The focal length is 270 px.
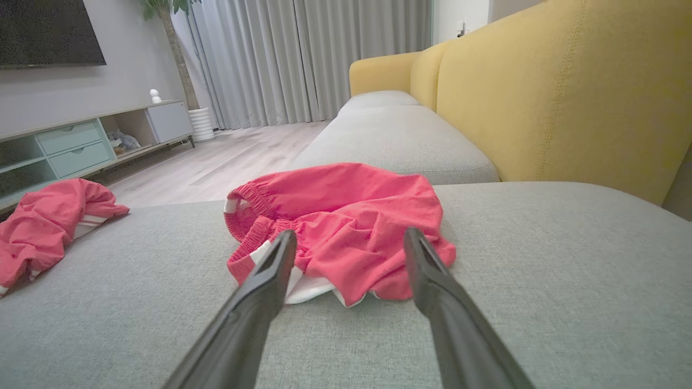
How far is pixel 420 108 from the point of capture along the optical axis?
1.373 meters

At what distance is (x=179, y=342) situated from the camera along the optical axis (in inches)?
8.34

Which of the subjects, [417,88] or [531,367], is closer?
[531,367]

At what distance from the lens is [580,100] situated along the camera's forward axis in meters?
0.468

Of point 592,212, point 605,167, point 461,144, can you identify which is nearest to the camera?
point 592,212

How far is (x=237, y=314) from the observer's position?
0.069m

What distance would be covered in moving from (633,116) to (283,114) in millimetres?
3754

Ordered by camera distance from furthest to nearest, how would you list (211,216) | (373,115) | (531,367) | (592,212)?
(373,115) > (211,216) > (592,212) > (531,367)

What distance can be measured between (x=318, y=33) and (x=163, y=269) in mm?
3741

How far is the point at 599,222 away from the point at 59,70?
10.425 feet

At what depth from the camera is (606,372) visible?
16.0 cm

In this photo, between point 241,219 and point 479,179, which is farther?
point 479,179

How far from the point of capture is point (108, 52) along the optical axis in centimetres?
229.8

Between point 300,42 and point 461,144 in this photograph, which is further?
point 300,42

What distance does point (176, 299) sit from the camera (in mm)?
252

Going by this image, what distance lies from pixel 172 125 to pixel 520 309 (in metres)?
3.184

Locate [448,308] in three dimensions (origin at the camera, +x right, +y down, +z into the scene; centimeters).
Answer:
(2.7, 2.5, 7.0)

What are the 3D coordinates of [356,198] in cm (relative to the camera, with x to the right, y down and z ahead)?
(1.3, -2.3, 33.7)

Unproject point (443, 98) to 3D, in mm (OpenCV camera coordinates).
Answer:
(492, -601, 1346)

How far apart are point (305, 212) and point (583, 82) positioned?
1.784ft

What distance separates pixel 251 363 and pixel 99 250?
1.400ft

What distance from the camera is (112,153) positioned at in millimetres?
1984

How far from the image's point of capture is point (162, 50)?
114.82 inches
